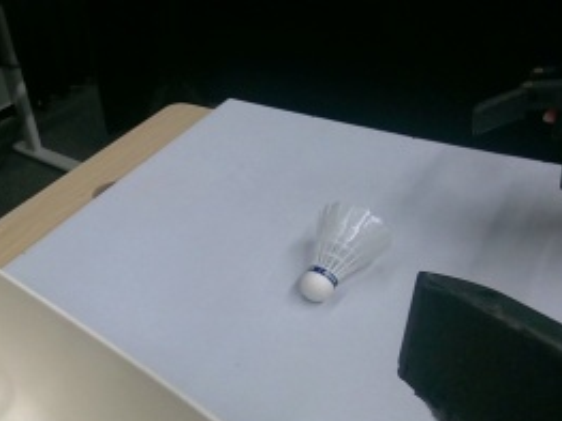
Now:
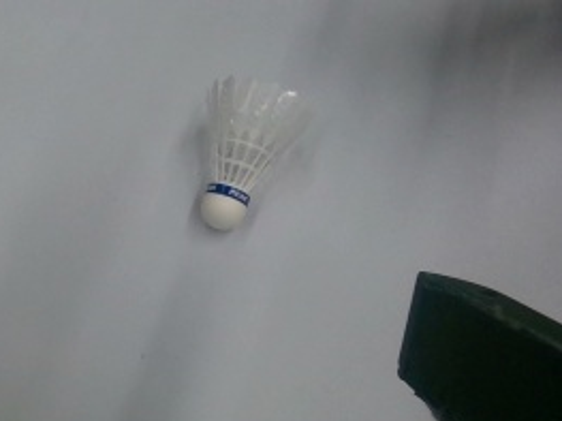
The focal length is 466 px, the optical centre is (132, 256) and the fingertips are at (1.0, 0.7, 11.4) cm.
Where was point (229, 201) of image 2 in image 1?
[323, 279]
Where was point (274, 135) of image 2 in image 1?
[362, 243]
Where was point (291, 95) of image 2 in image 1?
[378, 221]
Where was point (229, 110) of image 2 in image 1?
[333, 221]
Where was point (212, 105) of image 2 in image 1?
[321, 220]
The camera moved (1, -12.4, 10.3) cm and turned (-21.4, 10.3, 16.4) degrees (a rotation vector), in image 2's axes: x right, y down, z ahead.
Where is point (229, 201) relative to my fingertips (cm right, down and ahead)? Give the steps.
Same point in image 1: (323, 279)
Lens distortion: small
With the camera's turn undone = (323, 279) rotated by (21.4, -10.3, -16.4) degrees = (215, 60)
Parallax in y = 60 - 201 = -141 px
Pixels from centre = 60 - 256 = -196 px
Depth = (focal length * move down - pixels from centre * move ahead) / parallax = (466 * (-12.4) - (-196) * 10.3) / (-141) = (-5778.4 - (-2018.8)) / (-141) = -3759.6 / (-141) = 26.7 cm
Right of the camera = (x - centre x) * depth / focal length = (229 - 132) * 26.7 / 466 = 5.6 cm
Down from the camera = (y - centre y) * depth / focal length = (201 - 256) * 26.7 / 466 = -3.2 cm
Offset = (right, down, depth) - fingertips = (5.6, -3.2, 26.7) - (1.0, 0.7, 11.4) = (4.6, -3.9, 15.3) cm
Between the fingers? no
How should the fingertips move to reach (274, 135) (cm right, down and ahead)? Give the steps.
Same point in image 1: (362, 243)
Lens distortion: small
With the camera's turn undone = (362, 243) rotated by (21.4, -10.3, -16.4) degrees = (245, 10)
Parallax in y = 10 - 135 = -125 px
Pixels from centre = 10 - 256 = -246 px
Depth = (focal length * move down - pixels from centre * move ahead) / parallax = (466 * (-12.4) - (-246) * 10.3) / (-125) = (-5778.4 - (-2533.8)) / (-125) = -3244.6 / (-125) = 26.0 cm
Right of the camera = (x - centre x) * depth / focal length = (274 - 132) * 26.0 / 466 = 7.9 cm
Down from the camera = (y - centre y) * depth / focal length = (135 - 256) * 26.0 / 466 = -6.8 cm
Offset = (right, down, depth) - fingertips = (7.9, -6.8, 26.0) - (1.0, 0.7, 11.4) = (6.9, -7.5, 14.6) cm
Between the fingers? no
